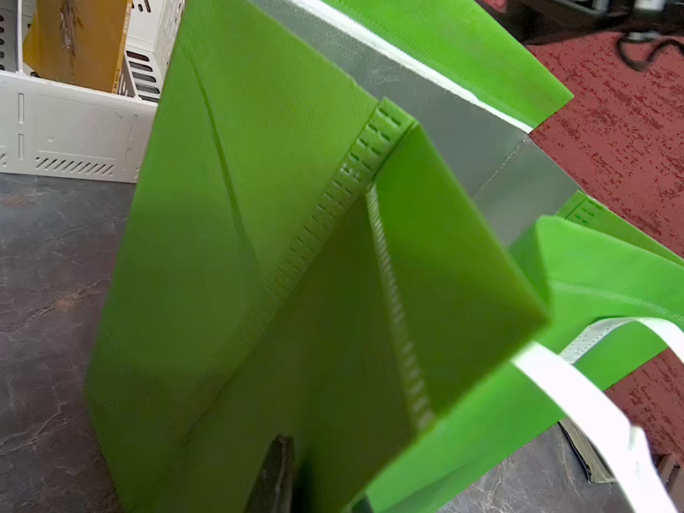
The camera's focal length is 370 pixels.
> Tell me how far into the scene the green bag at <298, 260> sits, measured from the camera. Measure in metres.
0.110
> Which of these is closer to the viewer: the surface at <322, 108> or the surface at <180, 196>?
surface at <322, 108>
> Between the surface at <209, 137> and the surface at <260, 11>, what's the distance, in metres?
0.035
